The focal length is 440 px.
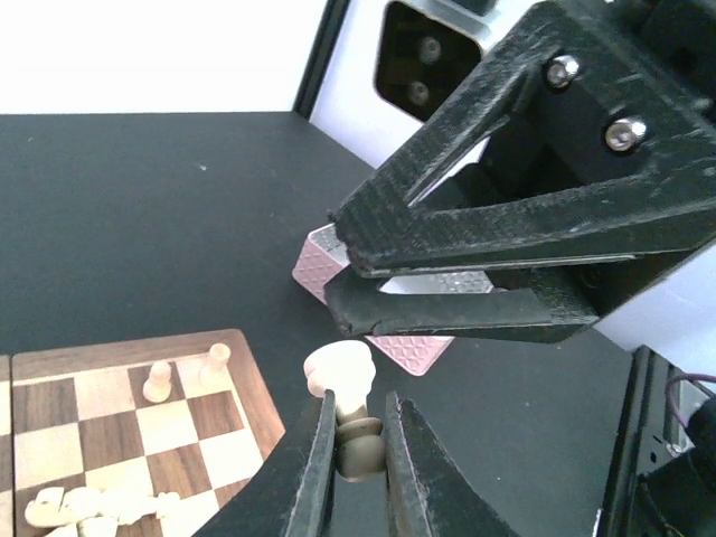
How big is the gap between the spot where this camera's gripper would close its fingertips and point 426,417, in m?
0.306

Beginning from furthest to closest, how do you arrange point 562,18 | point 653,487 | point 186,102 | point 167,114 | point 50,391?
point 186,102
point 167,114
point 653,487
point 50,391
point 562,18

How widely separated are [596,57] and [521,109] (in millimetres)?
20

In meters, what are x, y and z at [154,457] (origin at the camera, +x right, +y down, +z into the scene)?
(-0.116, 0.105, 0.246)

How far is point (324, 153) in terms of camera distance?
74.1 cm

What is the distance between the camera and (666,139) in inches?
3.42

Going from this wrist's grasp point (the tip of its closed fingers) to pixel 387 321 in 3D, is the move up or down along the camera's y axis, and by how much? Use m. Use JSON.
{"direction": "up", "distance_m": 0.020}

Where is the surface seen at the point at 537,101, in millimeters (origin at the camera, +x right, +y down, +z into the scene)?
(44, -42, 107)

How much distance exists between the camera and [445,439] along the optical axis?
14.65 inches

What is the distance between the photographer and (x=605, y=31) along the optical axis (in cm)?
9.8

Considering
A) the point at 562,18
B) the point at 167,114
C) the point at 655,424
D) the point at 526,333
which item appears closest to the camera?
the point at 562,18

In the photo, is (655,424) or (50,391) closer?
(50,391)

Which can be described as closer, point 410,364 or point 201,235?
point 410,364

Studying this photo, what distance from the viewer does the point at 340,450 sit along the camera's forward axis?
3.35 inches

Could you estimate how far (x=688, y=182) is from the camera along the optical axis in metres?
0.083

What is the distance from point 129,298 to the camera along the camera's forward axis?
354mm

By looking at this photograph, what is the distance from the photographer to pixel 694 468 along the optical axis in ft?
1.190

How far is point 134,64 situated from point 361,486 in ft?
1.970

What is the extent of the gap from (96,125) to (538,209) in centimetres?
59.4

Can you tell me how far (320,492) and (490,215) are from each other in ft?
0.197

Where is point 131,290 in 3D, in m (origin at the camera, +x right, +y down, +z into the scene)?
(-0.189, 0.016, 0.361)

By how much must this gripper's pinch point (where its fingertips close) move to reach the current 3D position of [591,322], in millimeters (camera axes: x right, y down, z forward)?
(68, -18, 35)

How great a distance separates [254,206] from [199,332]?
24.0 cm

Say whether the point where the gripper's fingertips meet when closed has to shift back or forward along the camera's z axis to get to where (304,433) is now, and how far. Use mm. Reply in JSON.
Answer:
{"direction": "back", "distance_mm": 23}

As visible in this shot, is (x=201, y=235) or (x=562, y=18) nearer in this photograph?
(x=562, y=18)

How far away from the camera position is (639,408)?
0.517m

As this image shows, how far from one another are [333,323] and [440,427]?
136mm
